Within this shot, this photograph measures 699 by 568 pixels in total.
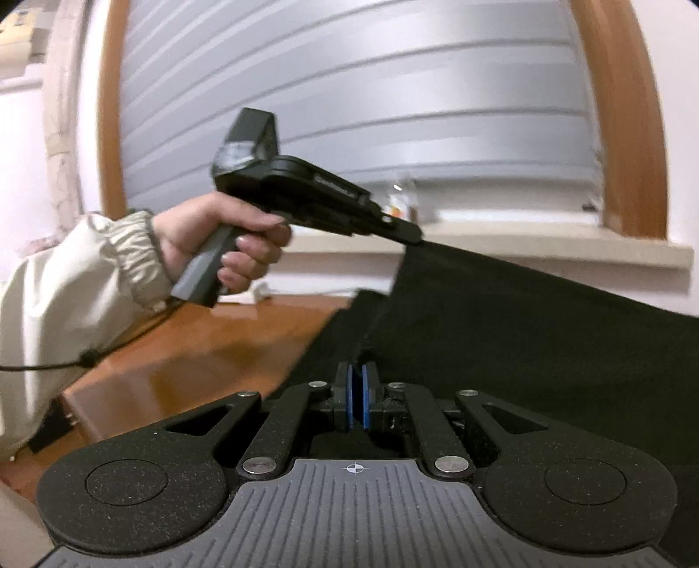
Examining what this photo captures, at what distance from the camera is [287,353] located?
0.380 meters

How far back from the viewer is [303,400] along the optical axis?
3.41 inches

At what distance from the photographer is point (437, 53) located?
384 millimetres

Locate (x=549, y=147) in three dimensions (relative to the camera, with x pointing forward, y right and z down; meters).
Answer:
(0.357, 0.266, -0.196)

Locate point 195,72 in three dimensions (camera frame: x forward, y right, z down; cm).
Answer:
(63.0, -39.9, -56.0)

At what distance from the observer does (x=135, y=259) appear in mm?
249

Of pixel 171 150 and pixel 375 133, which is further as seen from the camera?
pixel 171 150

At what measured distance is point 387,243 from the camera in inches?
16.52

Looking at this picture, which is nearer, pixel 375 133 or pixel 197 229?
pixel 197 229

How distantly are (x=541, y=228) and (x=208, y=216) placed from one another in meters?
0.365

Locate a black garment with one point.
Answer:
(545, 344)

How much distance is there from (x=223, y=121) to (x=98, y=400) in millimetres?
610

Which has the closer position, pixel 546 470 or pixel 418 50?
pixel 546 470

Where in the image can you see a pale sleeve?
(74, 297)

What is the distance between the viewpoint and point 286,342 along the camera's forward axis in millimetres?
406

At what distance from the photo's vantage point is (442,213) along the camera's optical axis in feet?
1.618

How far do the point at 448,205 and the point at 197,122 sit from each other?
0.631 m

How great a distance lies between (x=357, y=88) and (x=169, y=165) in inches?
23.98

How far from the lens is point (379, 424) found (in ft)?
0.300
